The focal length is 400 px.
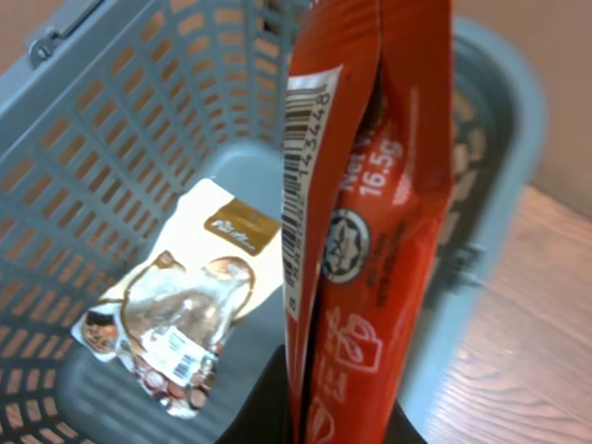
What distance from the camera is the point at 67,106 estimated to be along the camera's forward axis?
0.270m

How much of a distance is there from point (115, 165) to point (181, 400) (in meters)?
0.227

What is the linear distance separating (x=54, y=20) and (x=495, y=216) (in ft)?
0.943

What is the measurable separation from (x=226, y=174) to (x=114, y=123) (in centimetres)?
18.7

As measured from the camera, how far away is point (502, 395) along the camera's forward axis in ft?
1.494

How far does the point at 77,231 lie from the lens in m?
0.340

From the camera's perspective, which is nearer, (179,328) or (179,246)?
(179,328)

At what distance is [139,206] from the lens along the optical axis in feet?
1.333

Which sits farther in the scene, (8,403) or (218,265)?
(218,265)

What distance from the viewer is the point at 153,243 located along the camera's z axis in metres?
0.451

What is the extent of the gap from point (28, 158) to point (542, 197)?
0.594m

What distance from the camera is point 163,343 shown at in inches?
15.51

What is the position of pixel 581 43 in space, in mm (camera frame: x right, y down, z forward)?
(287, -179, 385)

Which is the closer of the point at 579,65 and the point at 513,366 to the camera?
the point at 579,65

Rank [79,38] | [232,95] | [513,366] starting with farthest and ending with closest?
[513,366] → [232,95] → [79,38]

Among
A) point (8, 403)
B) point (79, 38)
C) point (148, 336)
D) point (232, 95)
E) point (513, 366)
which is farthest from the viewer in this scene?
point (513, 366)

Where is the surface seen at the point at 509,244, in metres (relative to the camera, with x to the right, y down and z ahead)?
(0.287, 0.031, 0.521)

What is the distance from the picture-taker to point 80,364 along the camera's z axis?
1.350 ft

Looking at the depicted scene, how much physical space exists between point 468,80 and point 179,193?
12.59 inches

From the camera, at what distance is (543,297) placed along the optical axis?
1.637 feet

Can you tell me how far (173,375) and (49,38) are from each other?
0.295 metres

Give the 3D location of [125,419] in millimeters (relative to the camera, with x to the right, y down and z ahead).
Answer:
(-168, 196, 401)

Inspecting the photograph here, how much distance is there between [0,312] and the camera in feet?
0.997
